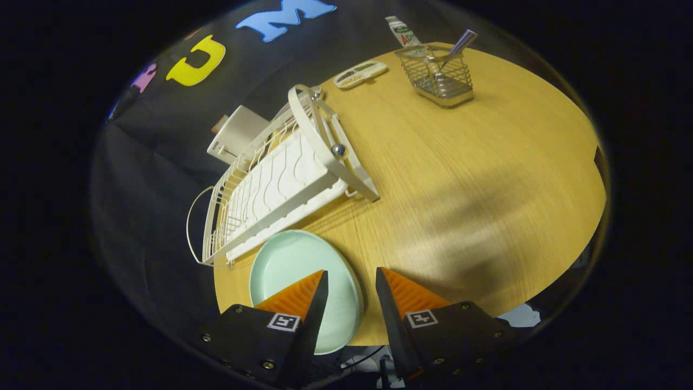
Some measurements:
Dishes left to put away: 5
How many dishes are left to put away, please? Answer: 5 dishes
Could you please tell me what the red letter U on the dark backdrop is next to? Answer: The U is yellow, and it's next to a blue M.
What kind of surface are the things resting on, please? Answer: A light wooden tabletop
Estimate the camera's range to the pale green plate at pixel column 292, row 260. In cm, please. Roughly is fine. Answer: 22cm
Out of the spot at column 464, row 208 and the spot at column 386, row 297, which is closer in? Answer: the spot at column 386, row 297
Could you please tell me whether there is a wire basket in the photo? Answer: Yes, there is a wire basket in the photo.
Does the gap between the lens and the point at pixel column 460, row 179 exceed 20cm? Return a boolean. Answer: false
